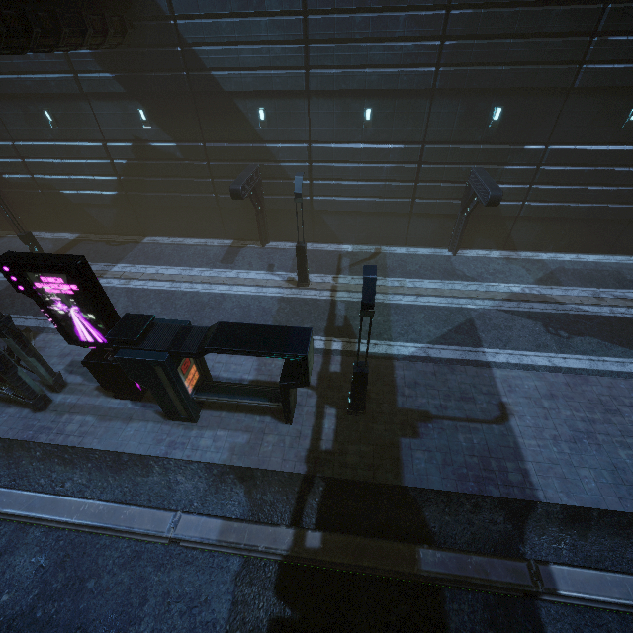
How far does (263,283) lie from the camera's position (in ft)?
58.1

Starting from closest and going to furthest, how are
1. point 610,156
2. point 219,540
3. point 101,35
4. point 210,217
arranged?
1. point 219,540
2. point 101,35
3. point 610,156
4. point 210,217

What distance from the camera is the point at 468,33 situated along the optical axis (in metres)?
13.4

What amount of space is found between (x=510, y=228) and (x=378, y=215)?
25.9 feet

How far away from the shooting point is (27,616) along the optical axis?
844 centimetres

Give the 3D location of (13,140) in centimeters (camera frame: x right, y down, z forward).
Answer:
(-1847, -1070, 1928)

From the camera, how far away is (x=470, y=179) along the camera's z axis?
1683 cm

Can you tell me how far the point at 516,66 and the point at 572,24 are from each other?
2.09 meters

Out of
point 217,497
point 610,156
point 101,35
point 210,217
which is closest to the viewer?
point 217,497

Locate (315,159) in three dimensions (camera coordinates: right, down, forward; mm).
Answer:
(-82, -8660, 17484)

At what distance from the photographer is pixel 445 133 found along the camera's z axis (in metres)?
16.1

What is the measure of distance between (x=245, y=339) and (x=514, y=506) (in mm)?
9379

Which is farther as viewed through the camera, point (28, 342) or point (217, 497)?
point (28, 342)

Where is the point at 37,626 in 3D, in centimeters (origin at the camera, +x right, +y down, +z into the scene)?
(-732, 812, 829)

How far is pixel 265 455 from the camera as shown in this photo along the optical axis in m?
10.4

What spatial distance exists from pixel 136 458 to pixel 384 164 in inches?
693

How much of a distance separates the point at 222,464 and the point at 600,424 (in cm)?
1300

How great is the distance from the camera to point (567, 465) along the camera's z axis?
9.99 meters

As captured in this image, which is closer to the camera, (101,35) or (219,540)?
(219,540)

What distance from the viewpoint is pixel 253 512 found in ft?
33.0

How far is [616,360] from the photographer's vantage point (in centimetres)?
1309

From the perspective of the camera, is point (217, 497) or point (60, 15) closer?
point (217, 497)

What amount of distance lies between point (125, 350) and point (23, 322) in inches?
426
